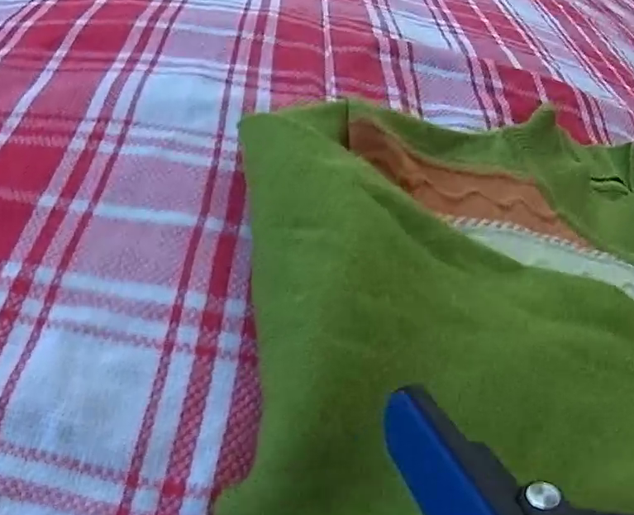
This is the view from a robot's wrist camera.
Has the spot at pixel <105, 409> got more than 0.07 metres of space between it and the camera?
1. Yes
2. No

1

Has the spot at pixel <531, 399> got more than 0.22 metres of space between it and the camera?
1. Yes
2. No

2

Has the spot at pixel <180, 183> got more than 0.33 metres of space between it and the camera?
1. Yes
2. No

2

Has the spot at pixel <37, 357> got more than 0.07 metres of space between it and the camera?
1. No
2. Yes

2

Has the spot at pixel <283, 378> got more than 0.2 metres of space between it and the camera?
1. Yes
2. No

2

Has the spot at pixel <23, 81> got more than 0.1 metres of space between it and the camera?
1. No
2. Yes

2

